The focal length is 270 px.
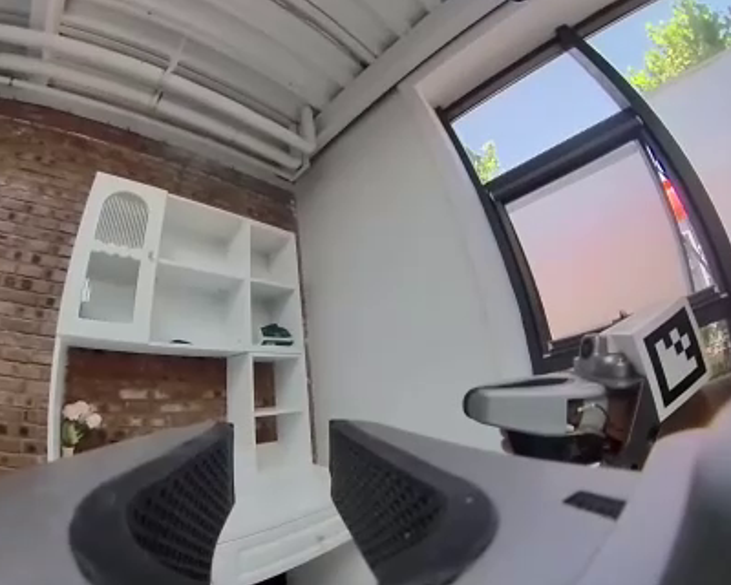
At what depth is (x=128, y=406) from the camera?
831mm

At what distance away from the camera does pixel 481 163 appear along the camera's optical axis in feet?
5.183

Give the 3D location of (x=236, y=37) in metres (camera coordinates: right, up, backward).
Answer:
(-0.650, 1.538, -1.142)

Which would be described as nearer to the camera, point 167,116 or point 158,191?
point 158,191

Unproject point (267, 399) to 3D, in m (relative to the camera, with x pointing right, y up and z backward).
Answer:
(-0.499, -0.587, -1.367)

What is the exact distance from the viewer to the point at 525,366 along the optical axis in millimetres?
1154

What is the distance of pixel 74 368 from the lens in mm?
683

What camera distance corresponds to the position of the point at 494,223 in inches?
54.62

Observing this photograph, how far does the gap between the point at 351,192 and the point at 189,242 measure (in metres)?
1.047

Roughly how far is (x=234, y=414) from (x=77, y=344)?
2.389 ft

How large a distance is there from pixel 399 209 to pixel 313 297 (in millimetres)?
760

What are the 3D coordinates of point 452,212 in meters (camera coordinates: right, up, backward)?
(0.417, 0.366, -1.308)

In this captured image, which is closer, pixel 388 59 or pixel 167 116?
pixel 167 116

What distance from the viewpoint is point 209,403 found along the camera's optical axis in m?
1.137

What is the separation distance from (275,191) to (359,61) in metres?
1.130

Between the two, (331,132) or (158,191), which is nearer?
(158,191)

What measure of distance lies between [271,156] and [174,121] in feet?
2.181

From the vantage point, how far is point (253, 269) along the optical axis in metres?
1.483

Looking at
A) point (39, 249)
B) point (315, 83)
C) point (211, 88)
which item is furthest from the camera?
point (315, 83)

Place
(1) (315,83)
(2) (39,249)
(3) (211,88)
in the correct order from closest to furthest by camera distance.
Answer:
(2) (39,249)
(3) (211,88)
(1) (315,83)

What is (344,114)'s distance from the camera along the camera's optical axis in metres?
1.700

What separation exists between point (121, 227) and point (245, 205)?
1.020m

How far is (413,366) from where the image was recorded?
4.225 ft
